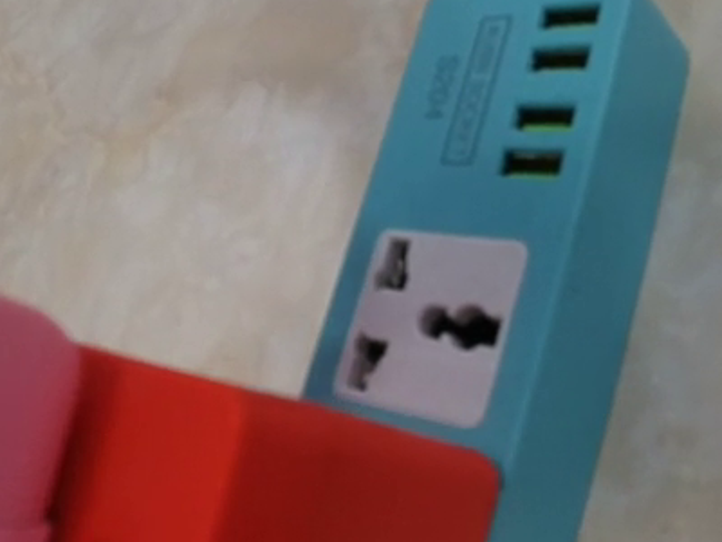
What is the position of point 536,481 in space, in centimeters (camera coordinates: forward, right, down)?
(15.0, 2.9, 3.5)

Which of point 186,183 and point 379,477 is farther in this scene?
point 186,183

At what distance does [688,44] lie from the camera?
187mm

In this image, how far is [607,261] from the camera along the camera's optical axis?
0.162 m

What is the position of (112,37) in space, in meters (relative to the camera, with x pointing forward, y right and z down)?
(0.336, -0.094, -0.088)

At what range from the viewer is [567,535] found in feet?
0.529

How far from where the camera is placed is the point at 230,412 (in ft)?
0.308

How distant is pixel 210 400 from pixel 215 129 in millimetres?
189

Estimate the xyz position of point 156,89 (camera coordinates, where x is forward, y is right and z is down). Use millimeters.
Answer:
(303, -69, -61)

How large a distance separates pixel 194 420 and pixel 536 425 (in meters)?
0.071

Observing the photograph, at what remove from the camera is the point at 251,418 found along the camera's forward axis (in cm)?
9.5

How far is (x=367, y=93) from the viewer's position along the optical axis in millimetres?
240

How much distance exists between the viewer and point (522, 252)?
156mm

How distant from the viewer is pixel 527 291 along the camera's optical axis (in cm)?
15.3

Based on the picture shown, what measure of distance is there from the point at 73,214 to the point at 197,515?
0.234 m

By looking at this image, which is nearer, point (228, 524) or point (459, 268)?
point (228, 524)

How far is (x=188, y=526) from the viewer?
0.092m

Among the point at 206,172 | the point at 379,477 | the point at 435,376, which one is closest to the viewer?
the point at 379,477

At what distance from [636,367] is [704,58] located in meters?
0.067

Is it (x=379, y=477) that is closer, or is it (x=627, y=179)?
(x=379, y=477)

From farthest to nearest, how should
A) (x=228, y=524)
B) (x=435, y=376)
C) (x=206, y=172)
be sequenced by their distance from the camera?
(x=206, y=172)
(x=435, y=376)
(x=228, y=524)

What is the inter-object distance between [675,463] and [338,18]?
0.522 feet

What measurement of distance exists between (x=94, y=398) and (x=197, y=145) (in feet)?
0.597
